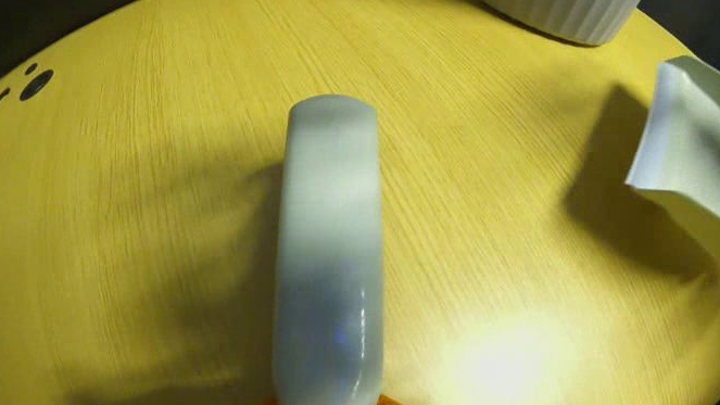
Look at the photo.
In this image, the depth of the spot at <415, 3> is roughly 26.2cm.
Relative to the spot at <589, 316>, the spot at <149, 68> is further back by 5.8cm.
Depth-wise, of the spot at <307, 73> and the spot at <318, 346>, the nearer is the spot at <318, 346>.
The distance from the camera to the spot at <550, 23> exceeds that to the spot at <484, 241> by 7.0cm.
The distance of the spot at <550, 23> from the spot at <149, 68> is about 35.0cm.
